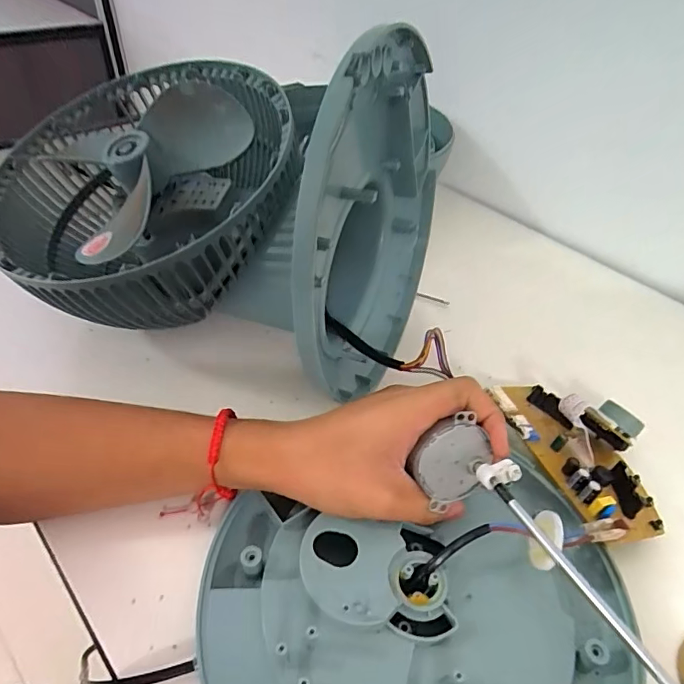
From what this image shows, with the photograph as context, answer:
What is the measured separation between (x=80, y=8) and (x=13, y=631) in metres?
1.317

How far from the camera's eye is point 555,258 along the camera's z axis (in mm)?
553

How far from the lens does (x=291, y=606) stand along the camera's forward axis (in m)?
0.260

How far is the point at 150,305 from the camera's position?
35.2 cm

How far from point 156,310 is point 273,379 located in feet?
0.367

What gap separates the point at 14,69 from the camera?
0.981 meters

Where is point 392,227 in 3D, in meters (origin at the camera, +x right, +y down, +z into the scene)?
(0.048, -0.108, 0.459)

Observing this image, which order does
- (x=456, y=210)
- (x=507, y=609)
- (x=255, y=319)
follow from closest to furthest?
(x=507, y=609), (x=255, y=319), (x=456, y=210)

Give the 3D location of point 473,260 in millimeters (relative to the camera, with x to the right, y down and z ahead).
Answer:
(154, -95, 564)

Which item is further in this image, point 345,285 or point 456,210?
point 456,210

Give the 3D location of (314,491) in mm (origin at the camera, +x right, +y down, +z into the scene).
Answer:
(-16, 86, 274)

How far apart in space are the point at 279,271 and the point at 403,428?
160 mm

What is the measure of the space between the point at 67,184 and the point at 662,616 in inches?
23.03

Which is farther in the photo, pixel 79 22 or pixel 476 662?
pixel 79 22

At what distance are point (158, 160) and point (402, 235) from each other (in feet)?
0.715

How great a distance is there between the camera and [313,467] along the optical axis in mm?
271

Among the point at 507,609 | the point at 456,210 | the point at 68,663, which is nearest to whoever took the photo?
the point at 507,609

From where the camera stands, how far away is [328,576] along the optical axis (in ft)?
0.870

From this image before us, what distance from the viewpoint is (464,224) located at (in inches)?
25.07

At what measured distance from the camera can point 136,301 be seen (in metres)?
0.342

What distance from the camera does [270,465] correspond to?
0.904ft

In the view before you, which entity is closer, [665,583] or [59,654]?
[665,583]

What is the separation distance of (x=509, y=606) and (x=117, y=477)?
0.241 meters
